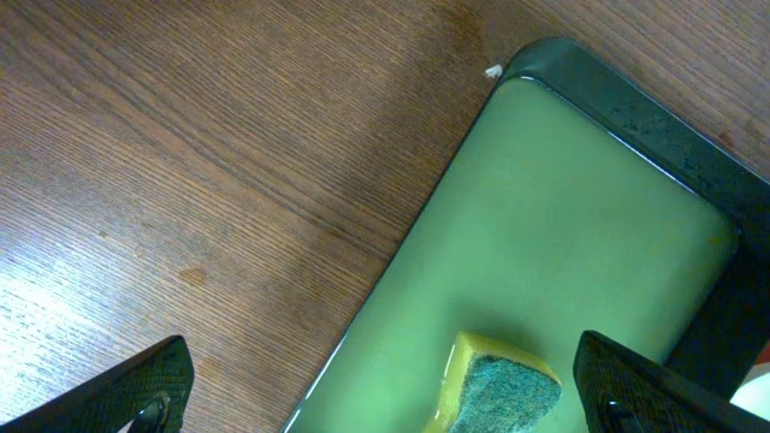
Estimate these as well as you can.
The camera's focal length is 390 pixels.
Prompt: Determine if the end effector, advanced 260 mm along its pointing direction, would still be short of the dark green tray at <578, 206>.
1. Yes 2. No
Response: 2

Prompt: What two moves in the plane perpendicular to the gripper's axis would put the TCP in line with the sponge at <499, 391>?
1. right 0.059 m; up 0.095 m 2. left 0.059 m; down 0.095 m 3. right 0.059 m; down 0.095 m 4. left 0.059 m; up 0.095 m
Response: 3

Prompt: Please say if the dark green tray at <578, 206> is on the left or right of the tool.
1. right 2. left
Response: 1

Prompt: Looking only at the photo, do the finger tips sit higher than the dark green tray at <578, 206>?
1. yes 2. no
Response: 2

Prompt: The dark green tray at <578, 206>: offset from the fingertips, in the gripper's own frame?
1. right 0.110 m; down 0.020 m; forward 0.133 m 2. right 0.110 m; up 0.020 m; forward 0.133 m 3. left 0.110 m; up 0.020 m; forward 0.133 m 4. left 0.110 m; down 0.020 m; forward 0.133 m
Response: 1

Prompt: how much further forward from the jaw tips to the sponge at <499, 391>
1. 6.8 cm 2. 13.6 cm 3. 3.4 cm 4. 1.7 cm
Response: 1

